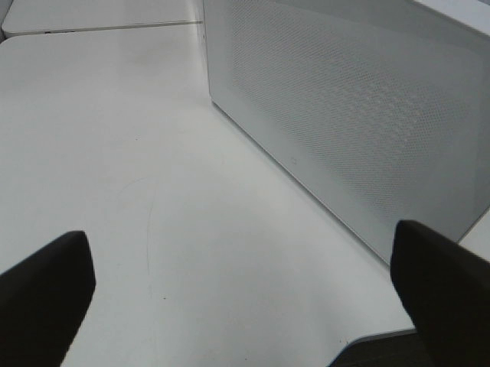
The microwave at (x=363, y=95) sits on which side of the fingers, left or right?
right
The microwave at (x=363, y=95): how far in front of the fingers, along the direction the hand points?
19.7 cm
